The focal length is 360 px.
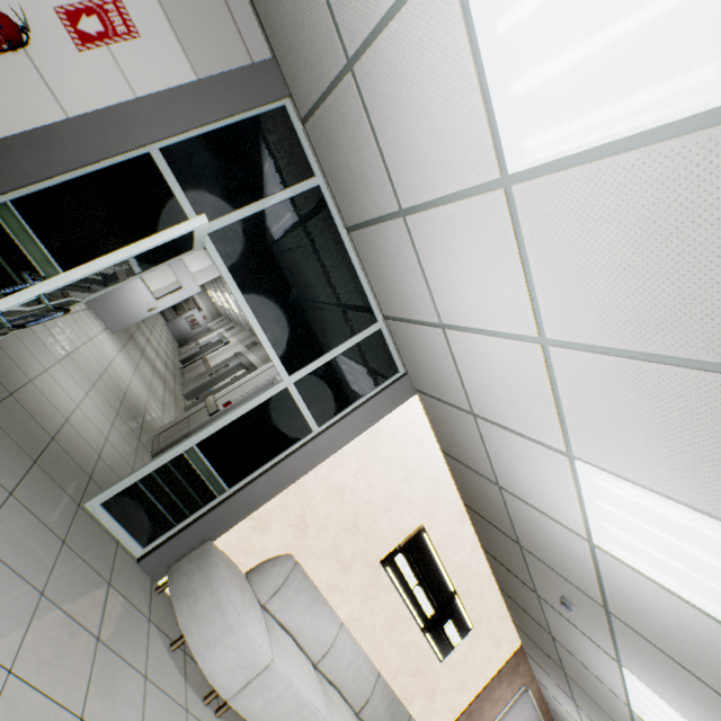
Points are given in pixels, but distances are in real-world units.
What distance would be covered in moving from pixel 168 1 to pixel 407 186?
2.33m

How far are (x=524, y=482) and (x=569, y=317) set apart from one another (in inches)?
79.7

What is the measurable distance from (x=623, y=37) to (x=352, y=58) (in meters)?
1.72

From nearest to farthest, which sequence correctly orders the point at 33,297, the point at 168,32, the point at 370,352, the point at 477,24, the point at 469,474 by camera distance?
the point at 477,24 → the point at 33,297 → the point at 168,32 → the point at 370,352 → the point at 469,474

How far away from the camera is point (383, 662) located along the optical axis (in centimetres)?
509

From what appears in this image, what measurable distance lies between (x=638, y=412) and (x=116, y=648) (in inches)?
143

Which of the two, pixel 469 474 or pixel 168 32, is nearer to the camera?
pixel 168 32

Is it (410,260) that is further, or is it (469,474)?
(469,474)

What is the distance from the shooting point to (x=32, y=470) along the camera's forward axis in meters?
2.75

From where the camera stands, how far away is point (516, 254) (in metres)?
2.12

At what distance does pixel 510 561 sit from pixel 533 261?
442 cm

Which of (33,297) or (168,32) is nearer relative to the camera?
(33,297)

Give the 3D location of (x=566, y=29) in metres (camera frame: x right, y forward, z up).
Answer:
(0.79, 1.38, 1.27)

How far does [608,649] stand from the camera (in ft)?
12.7

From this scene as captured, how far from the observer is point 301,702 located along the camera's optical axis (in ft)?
11.0

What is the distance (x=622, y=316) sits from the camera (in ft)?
5.90

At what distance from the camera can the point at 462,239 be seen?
241 cm

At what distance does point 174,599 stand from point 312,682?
1.71 m

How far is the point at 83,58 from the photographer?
8.46 ft

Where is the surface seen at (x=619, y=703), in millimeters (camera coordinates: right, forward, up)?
(3160, 4406, -4193)

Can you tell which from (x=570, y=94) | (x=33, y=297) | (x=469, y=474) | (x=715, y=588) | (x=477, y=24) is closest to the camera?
(x=570, y=94)

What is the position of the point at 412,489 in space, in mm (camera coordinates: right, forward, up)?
(688, 4734, -1694)

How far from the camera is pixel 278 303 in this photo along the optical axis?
11.7 feet
